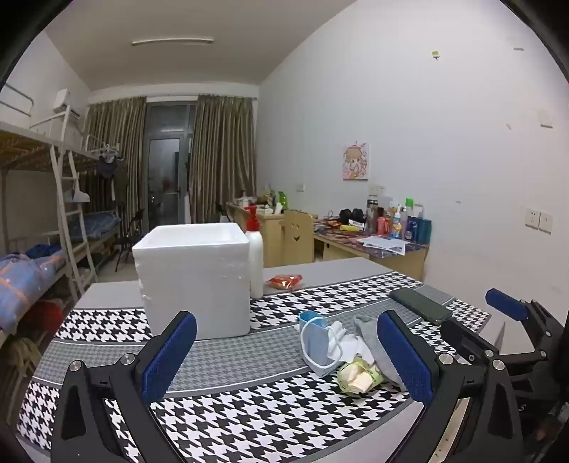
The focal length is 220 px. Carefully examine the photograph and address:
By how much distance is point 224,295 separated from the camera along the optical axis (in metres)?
0.308

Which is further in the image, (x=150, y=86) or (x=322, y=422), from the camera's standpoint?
(x=150, y=86)

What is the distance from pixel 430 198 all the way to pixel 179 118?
4.015 m

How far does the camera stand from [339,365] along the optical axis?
252 millimetres

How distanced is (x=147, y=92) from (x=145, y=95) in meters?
0.073

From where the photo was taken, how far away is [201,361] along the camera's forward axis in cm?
26.9

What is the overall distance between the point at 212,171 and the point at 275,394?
3.817m

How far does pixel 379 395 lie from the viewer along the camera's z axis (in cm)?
21.4

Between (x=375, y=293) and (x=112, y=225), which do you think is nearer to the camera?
(x=375, y=293)

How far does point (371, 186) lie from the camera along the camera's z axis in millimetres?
1519

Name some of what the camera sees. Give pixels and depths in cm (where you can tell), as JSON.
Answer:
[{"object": "blue face mask", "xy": [316, 342], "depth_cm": 23.8}, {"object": "red snack packet", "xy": [284, 281], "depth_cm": 52.2}, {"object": "dark phone", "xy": [420, 304], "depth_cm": 41.9}, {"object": "white pump bottle", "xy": [255, 259], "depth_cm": 44.6}, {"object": "white foam box", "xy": [193, 278], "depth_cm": 28.6}, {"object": "sock", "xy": [373, 338]}]

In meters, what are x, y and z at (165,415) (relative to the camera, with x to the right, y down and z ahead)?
(-0.138, 0.190, 0.165)

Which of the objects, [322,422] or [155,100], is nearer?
[322,422]

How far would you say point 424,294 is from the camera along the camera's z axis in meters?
0.495

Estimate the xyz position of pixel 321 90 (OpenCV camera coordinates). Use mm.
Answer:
(370, -1641, 1846)

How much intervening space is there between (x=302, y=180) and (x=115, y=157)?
2.508 meters

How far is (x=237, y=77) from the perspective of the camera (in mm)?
3010

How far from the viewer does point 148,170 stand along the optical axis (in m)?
3.129
